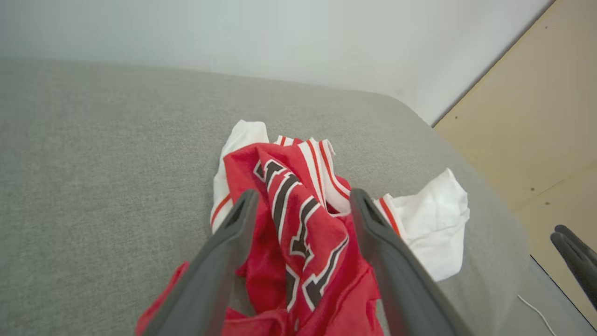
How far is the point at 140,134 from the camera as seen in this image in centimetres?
20.6

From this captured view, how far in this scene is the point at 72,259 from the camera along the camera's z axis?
128mm

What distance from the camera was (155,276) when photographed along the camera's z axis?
13.8 centimetres

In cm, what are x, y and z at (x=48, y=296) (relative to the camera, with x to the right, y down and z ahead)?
(-13.3, 7.3, 11.3)

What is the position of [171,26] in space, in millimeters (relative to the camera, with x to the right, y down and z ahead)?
(-222, -238, 396)

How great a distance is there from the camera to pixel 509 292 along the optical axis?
26.5 cm

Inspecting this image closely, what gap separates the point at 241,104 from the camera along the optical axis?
29.9 centimetres

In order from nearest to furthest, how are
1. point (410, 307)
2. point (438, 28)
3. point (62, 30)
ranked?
point (410, 307) < point (62, 30) < point (438, 28)

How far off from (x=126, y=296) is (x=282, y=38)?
529 millimetres

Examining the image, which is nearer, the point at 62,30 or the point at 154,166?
the point at 154,166

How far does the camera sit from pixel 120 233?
0.479 ft

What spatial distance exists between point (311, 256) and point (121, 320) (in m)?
0.109

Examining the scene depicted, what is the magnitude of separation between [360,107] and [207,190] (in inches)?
14.00

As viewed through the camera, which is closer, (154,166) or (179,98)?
(154,166)

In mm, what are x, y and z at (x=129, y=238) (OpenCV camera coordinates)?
(-109, 50, 146)

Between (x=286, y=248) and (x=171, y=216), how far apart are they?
8.9 centimetres

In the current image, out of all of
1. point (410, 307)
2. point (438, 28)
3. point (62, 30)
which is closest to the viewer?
point (410, 307)

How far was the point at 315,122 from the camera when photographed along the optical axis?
1.107 ft

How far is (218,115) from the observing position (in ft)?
0.869

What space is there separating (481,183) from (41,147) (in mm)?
629

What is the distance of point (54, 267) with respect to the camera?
0.400 ft

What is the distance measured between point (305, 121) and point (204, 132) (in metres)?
0.143

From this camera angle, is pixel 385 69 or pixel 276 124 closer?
pixel 276 124
